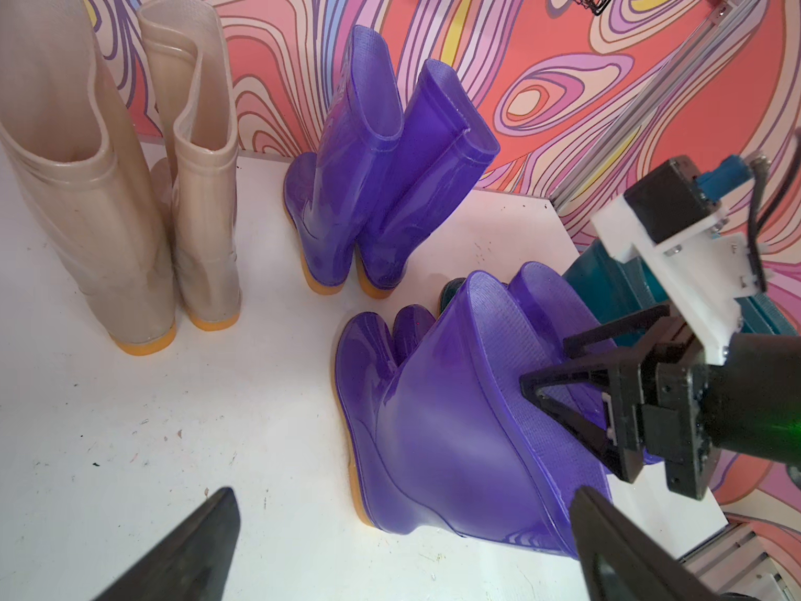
The translucent purple rubber boot near <449, 147>: nearer than 53 cm to the end effector's fingertips?
=> yes
Please estimate the fingertips' distance from the beige boot near <54, 108>.
=> 27.4 cm
